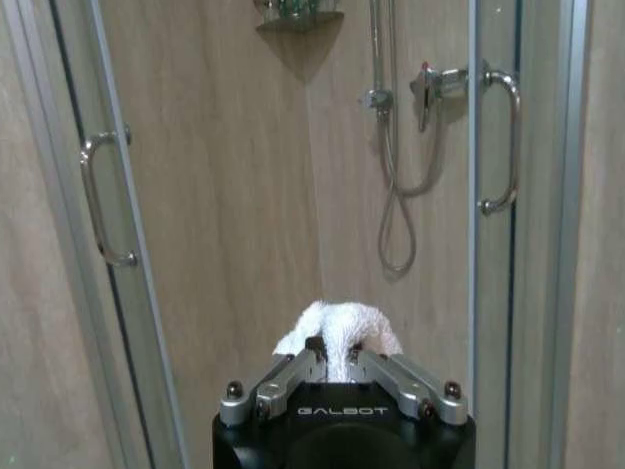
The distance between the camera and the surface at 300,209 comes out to 1.295 meters.
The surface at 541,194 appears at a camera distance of 0.737 meters.
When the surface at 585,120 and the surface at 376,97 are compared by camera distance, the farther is the surface at 376,97.
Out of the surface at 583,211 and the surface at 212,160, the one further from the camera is the surface at 212,160.
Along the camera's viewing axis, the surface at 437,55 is 0.884 meters out.
